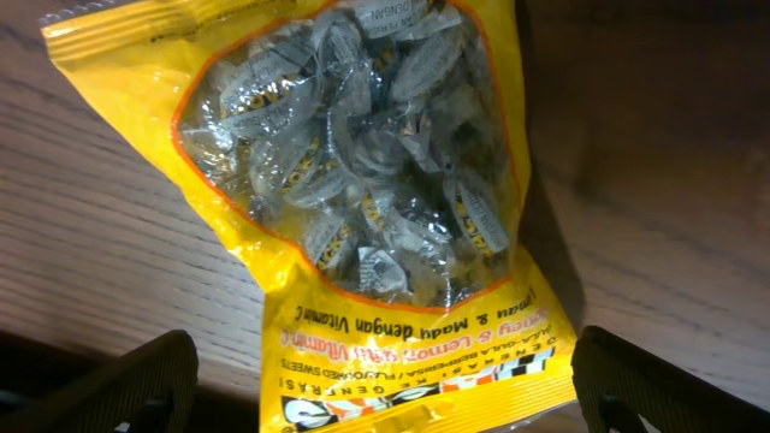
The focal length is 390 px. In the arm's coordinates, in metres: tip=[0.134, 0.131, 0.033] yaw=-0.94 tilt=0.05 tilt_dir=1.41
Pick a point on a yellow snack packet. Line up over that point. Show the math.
Yellow snack packet: at (325, 113)
Going straight down, the gripper lands at: (382, 328)
Offset right in the picture ≈ -0.014 m
Offset up in the picture ≈ 0.055 m
Picture right, in the arm's axes = (cos(yaw), sin(yaw)) = (cos(-0.94), sin(-0.94)) = (0.590, -0.808)
Picture up, in the arm's axes = (-sin(yaw), cos(yaw)) = (0.808, 0.590)
Move = offset right · picture right + offset up · picture up = -0.014 · (0.590, -0.808) + 0.055 · (0.808, 0.590) = (0.036, 0.044) m
New position = tip + move = (0.134, 0.131) + (0.036, 0.044) = (0.170, 0.175) m
Length of the move = √(0.036² + 0.044²) = 0.057 m
Lined up to begin with (within 0.02 m)? 0.057 ≥ 0.02, so no
